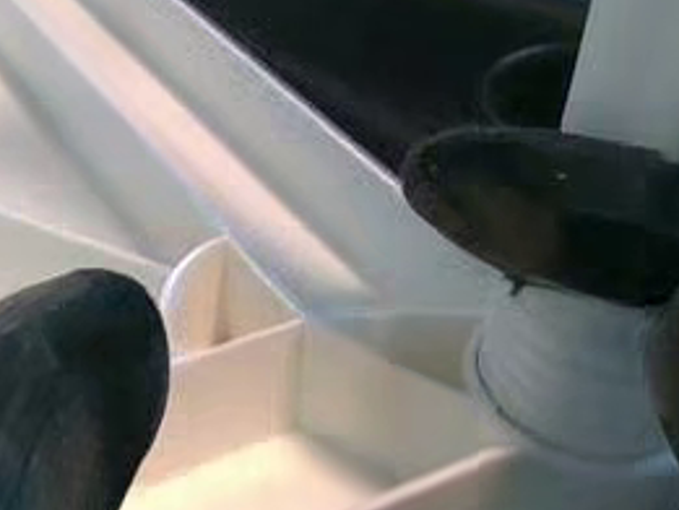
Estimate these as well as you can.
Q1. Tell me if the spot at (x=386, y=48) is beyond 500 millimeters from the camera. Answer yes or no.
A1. No.

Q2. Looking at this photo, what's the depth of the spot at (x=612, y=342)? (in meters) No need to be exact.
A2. Roughly 0.19 meters from the viewpoint.

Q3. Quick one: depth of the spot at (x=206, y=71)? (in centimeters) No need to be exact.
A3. Its depth is about 34 centimeters.

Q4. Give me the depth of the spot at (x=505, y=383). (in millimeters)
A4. About 205 millimeters.

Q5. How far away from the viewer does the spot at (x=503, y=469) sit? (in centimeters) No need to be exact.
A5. Estimated at 20 centimeters.

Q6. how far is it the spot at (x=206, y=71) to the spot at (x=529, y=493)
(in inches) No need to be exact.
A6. 7 inches or so.

